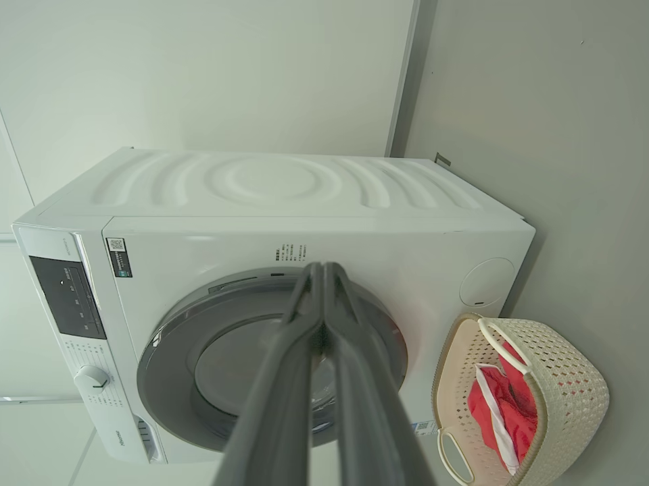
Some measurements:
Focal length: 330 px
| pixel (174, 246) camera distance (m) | 0.463 |
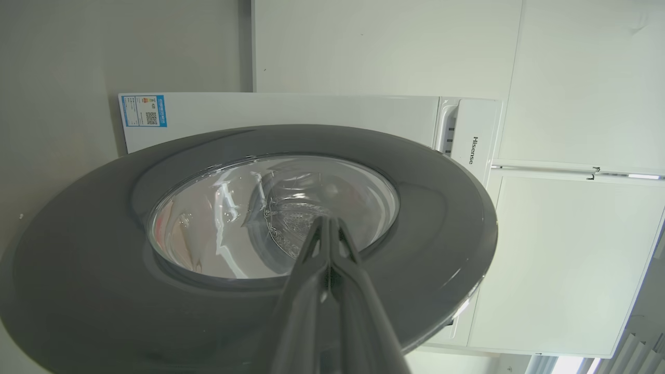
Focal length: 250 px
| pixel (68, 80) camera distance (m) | 0.423 |
